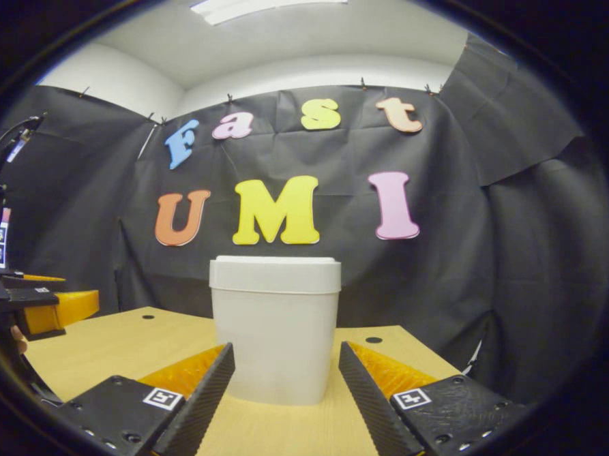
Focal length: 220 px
Q1. Camera-to-lid range? Roughly is fine. Say it as you would aloud.
A1. Three hundred millimetres.

Q2. Next: overall length of the lid. Roughly is fine. Say it as you would aloud.
A2. One hundred eighty-eight millimetres.

